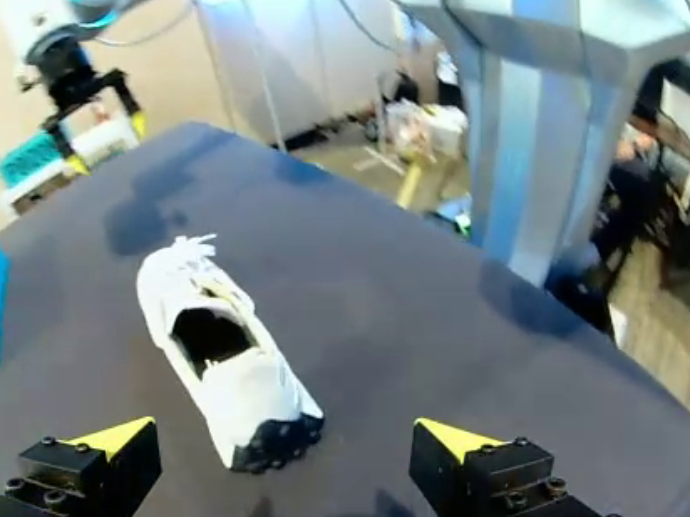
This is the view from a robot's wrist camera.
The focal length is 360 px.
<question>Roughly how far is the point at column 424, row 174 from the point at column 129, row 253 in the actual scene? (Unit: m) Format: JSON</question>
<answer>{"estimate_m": 1.95}</answer>
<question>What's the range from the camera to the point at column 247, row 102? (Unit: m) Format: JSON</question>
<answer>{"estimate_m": 2.17}</answer>
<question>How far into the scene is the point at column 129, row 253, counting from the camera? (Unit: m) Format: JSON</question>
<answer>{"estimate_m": 0.49}</answer>
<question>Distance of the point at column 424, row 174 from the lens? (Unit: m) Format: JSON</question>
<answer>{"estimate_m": 2.16}</answer>
